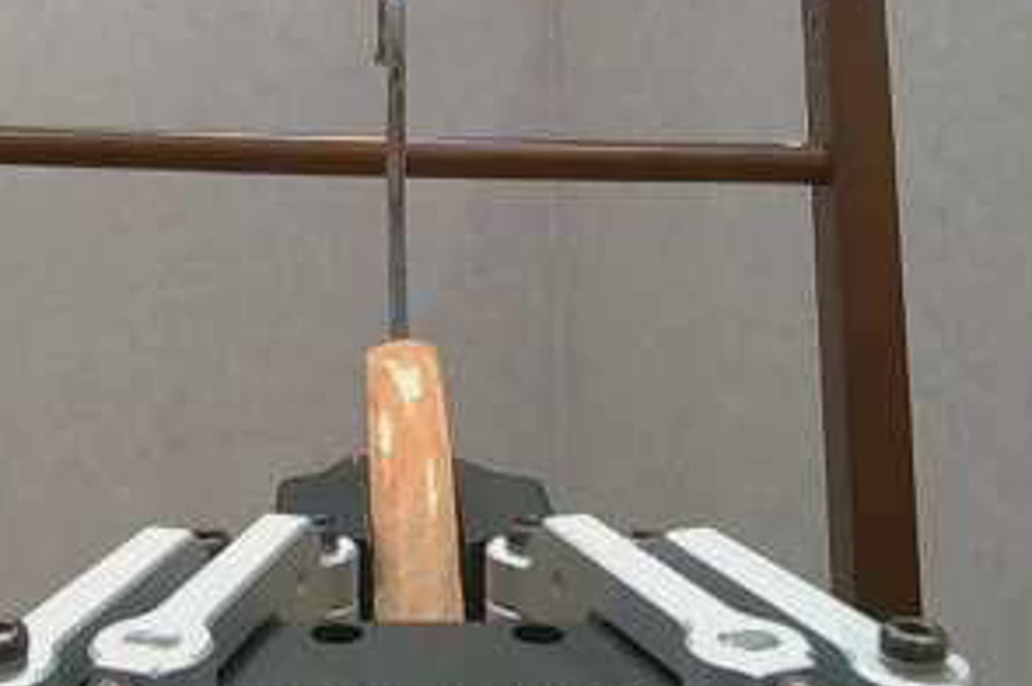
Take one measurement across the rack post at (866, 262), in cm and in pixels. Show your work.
True size ≈ 4.5 cm
Opposite edges: (817, 265), (901, 261)
Size in the image = √((901 − 817)² + (265 − 261)²) = 84 px
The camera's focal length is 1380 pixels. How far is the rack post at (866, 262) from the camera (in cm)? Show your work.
Depth = focal length × true size / size in the image = 1380 × 4.5 / 84 = 73.9 cm
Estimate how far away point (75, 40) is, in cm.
248.3
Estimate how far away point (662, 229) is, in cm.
241.4
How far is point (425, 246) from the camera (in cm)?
252.8
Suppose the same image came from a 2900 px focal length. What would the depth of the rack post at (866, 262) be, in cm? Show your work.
Depth = focal length × true size / size in the image = 2900 × 4.5 / 84 = 155.4 cm
